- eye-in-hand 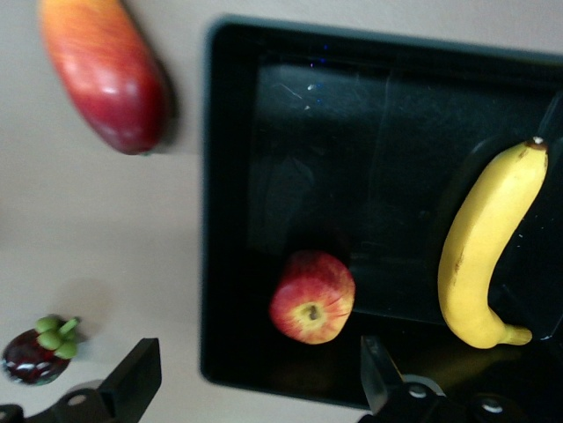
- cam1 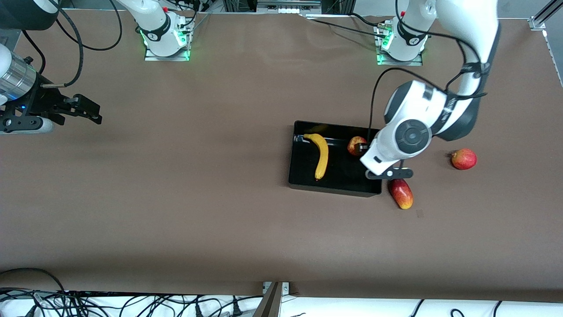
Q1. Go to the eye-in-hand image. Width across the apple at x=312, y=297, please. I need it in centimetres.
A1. approx. 5.9 centimetres

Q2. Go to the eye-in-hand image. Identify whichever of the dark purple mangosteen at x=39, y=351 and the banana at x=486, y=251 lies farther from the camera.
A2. the dark purple mangosteen

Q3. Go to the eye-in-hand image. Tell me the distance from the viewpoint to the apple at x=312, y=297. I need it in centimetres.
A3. approx. 25.5 centimetres

